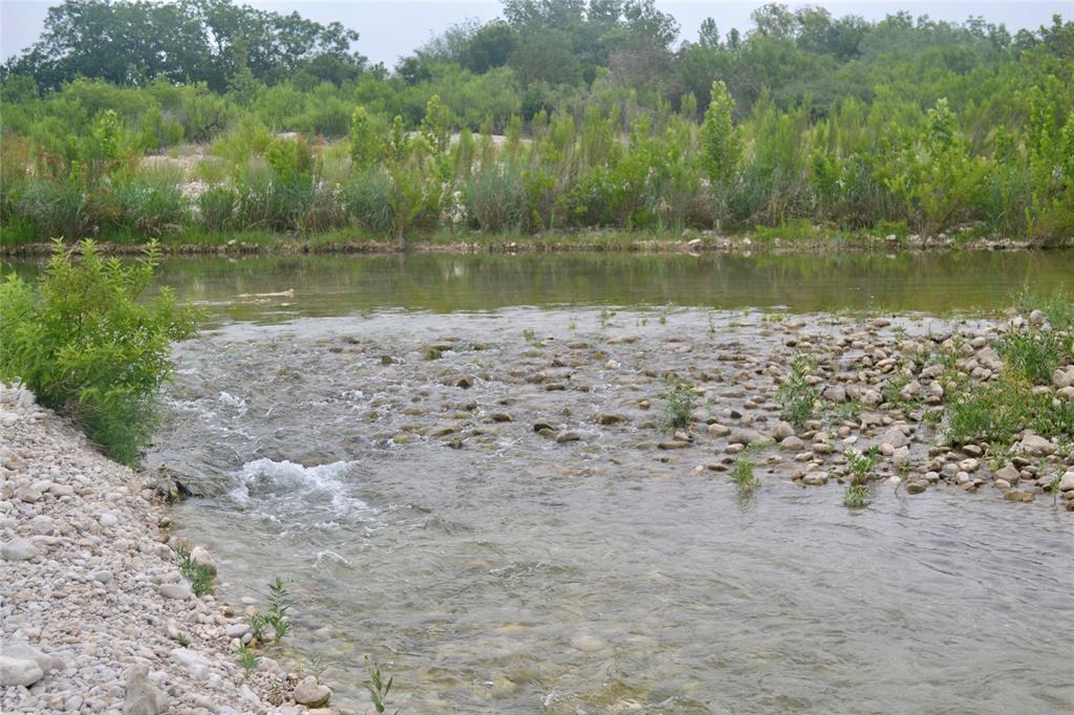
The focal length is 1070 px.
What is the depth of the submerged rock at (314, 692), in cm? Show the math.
Edge pixels: (292, 692), (331, 692)
Real span ≈ 16.5 cm
Apparent span = 331 − 292 = 39 px
Depth = focal length × real span / apparent span = 1070 × 16.5 / 39 = 452.7 cm
